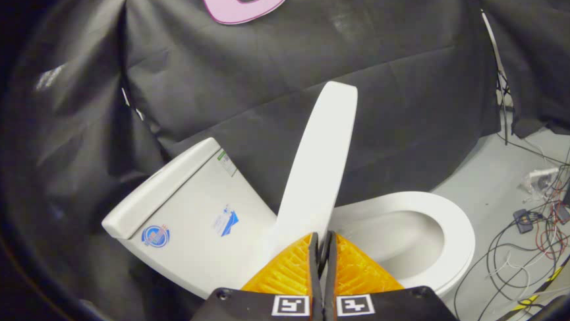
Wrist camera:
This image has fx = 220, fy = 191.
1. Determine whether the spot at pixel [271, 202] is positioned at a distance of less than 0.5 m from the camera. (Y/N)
N
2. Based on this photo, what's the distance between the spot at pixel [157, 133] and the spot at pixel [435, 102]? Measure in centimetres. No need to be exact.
96 cm
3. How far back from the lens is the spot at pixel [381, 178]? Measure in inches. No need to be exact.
29 in
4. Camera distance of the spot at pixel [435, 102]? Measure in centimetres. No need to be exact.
61 cm
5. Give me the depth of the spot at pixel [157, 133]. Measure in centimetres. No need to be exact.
61 cm
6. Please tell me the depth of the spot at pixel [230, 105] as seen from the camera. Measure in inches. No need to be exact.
25 in
